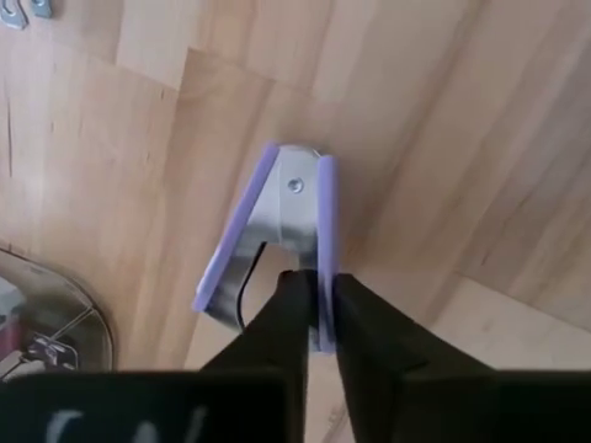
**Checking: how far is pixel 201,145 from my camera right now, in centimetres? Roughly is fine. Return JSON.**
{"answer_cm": 12}

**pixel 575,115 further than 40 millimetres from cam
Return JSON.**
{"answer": true}

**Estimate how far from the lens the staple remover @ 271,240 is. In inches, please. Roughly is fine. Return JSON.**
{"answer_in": 5}

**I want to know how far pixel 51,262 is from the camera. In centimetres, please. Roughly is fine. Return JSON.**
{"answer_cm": 16}

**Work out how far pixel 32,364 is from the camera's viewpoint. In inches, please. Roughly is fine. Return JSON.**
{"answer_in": 6}

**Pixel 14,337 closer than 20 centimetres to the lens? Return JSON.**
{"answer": true}

